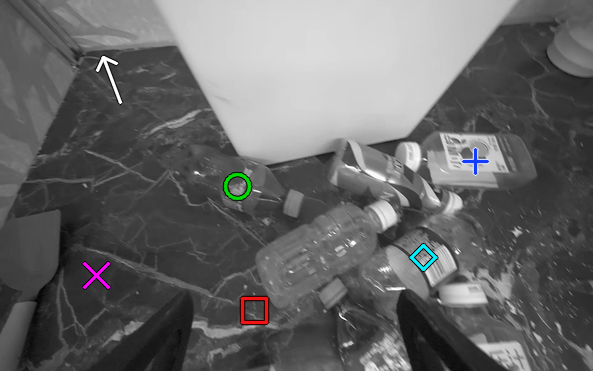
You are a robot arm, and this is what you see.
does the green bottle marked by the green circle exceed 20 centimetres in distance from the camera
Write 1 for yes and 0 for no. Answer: 1
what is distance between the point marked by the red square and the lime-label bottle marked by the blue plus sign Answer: 32.6 centimetres
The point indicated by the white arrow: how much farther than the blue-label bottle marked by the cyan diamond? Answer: 21.4 centimetres
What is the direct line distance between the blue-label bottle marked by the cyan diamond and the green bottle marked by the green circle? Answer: 20.8 centimetres
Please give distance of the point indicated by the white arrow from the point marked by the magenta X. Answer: 40.8 centimetres
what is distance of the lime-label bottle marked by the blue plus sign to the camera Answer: 26.8 centimetres
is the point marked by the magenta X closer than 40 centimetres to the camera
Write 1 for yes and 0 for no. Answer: 1
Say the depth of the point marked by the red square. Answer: 24.4 centimetres
